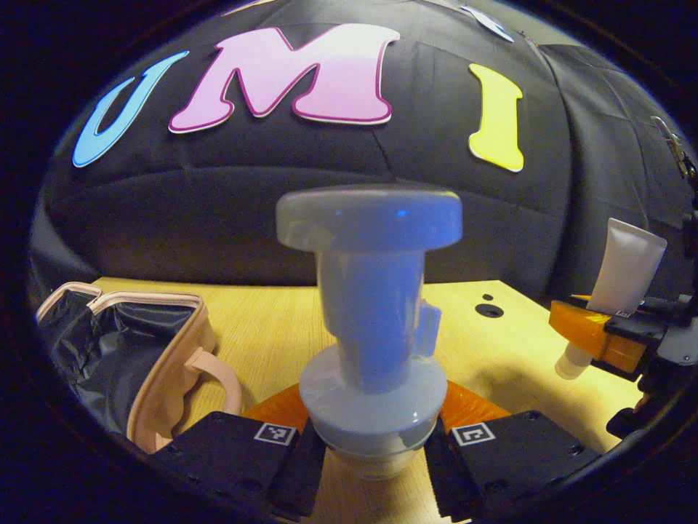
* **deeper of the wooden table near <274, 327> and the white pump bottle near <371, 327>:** The wooden table.
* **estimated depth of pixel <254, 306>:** 374 mm.
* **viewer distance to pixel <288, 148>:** 308 mm.
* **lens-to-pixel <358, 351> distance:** 64 mm.
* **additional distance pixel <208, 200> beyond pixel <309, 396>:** 254 mm.
